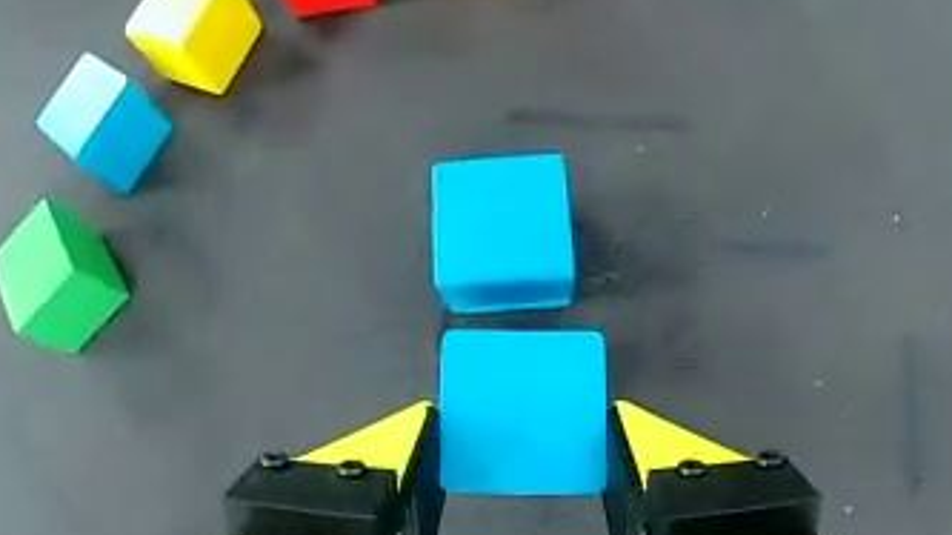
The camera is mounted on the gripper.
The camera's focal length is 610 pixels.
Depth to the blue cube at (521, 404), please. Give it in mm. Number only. 97
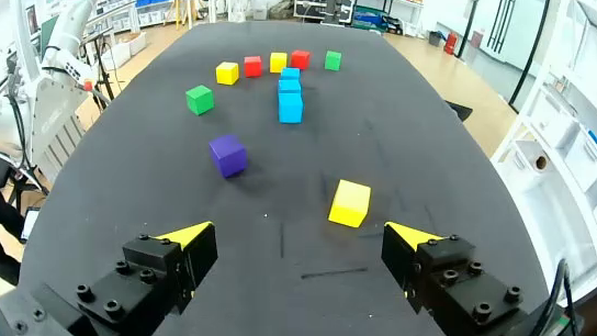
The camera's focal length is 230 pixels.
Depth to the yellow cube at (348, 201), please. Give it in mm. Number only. 195
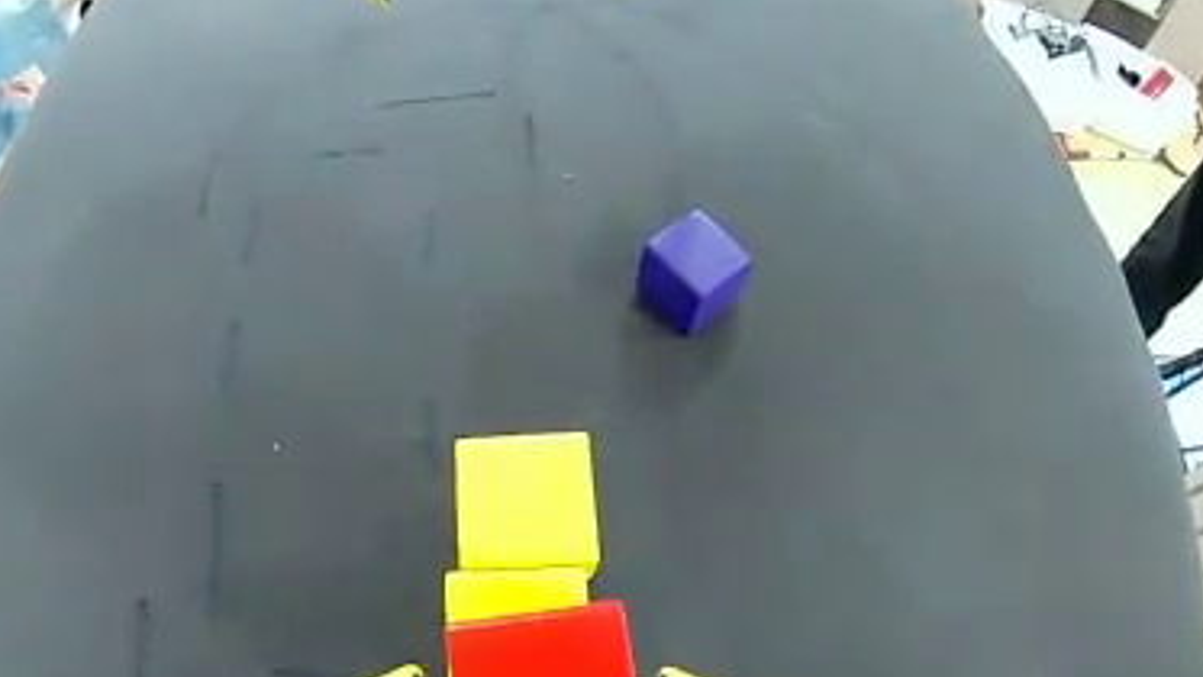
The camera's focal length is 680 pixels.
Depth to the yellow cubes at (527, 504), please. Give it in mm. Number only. 148
